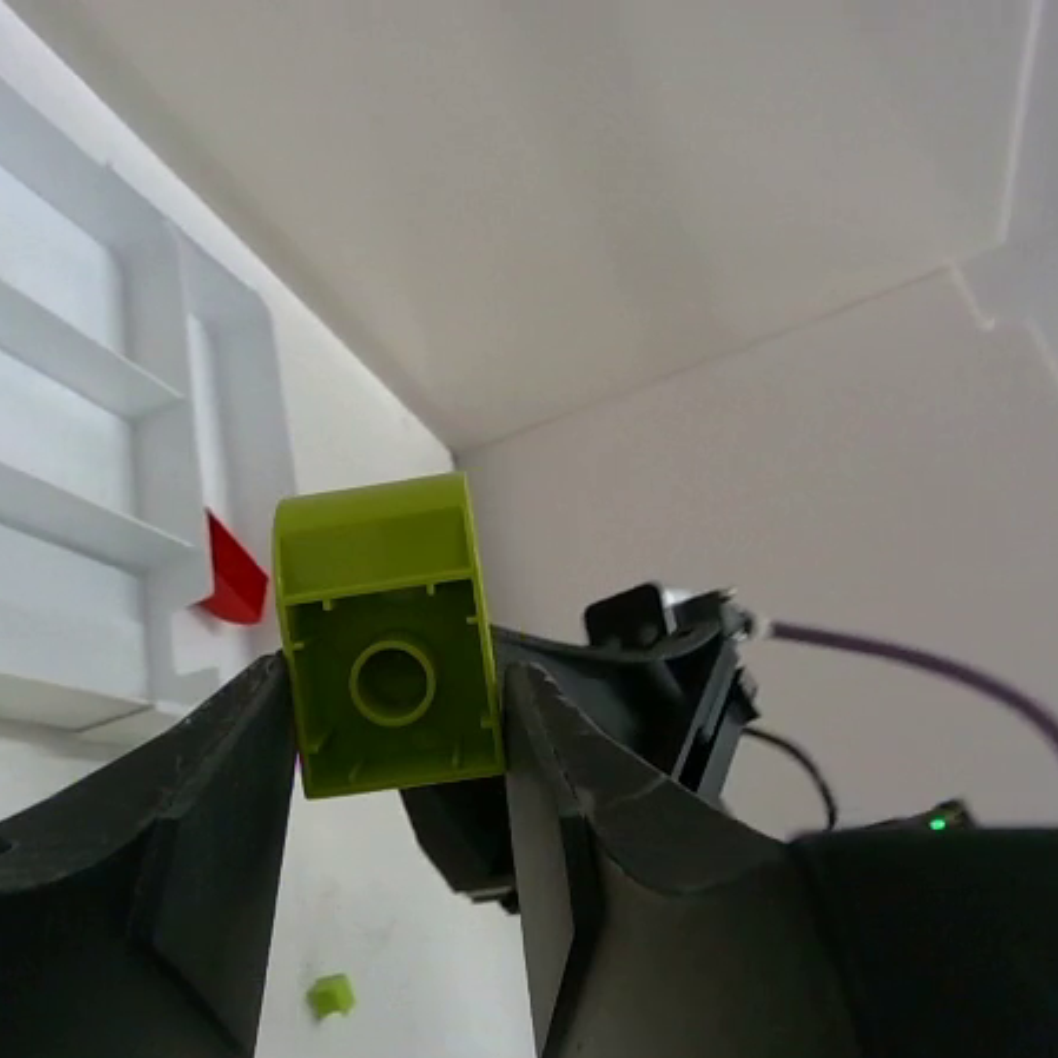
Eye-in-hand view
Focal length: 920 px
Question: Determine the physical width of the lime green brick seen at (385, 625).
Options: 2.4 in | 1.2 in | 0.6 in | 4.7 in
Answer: 1.2 in

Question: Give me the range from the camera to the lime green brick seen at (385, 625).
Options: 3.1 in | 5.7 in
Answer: 5.7 in

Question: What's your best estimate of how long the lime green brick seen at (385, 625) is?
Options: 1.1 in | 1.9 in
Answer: 1.9 in

